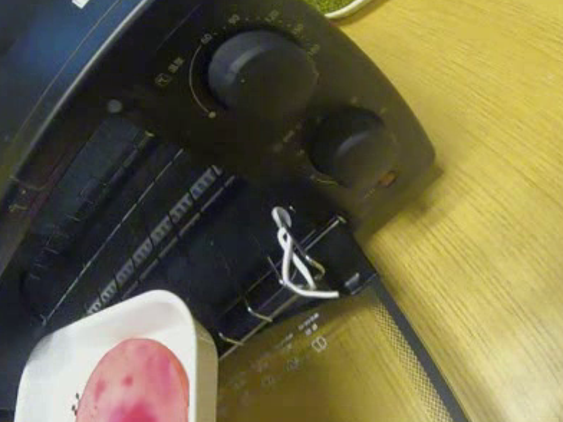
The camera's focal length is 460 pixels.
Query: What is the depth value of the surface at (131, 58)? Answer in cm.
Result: Looks like 13.7cm.
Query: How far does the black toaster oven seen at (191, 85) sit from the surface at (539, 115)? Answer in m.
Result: About 0.199m, straight-line.
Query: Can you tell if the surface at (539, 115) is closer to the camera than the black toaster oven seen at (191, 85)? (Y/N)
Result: N
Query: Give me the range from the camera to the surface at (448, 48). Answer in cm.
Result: Roughly 29.8cm.
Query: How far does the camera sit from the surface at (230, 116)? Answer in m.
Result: Depth: 0.167m.
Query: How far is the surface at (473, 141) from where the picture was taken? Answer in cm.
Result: Somewhere near 25.8cm.
